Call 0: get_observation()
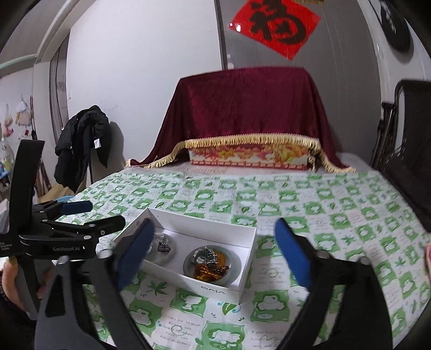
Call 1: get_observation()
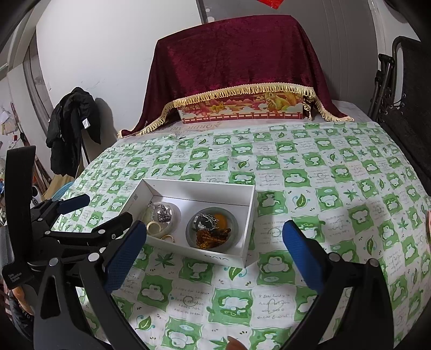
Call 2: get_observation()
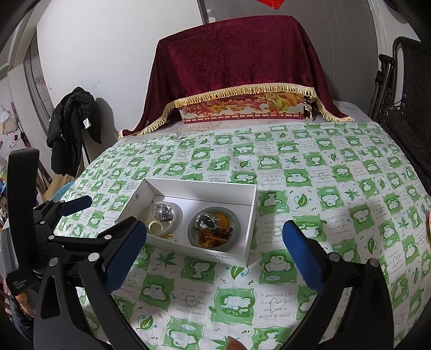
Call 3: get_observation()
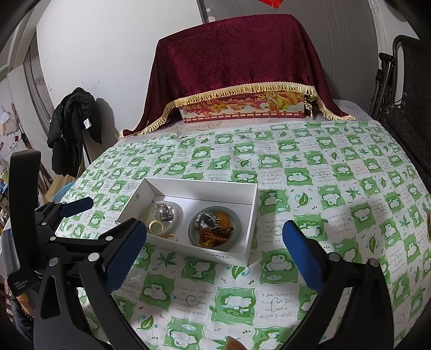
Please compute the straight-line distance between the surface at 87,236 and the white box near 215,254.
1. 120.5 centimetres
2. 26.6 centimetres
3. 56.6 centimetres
2. 26.6 centimetres
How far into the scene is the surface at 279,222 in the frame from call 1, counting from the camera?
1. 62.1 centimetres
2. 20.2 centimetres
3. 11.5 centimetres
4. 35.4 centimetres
2. 20.2 centimetres
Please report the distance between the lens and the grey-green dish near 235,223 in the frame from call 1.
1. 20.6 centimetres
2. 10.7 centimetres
1. 20.6 centimetres
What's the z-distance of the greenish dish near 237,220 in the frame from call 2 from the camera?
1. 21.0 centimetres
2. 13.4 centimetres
1. 21.0 centimetres
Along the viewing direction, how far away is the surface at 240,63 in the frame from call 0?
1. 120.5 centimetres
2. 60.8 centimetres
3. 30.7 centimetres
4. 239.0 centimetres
2. 60.8 centimetres
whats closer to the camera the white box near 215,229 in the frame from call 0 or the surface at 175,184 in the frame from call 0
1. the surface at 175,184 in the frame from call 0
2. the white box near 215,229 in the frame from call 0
2. the white box near 215,229 in the frame from call 0
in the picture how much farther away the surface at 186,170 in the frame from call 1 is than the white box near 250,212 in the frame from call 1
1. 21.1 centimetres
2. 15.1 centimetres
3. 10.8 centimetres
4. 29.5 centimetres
2. 15.1 centimetres
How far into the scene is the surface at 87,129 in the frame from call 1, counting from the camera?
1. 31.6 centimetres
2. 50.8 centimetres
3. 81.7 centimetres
3. 81.7 centimetres
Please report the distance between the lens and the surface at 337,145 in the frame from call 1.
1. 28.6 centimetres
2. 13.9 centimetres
1. 28.6 centimetres
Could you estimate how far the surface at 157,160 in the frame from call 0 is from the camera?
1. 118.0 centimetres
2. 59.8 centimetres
2. 59.8 centimetres
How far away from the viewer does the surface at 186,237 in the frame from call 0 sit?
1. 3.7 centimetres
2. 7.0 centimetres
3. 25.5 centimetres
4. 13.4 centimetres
3. 25.5 centimetres
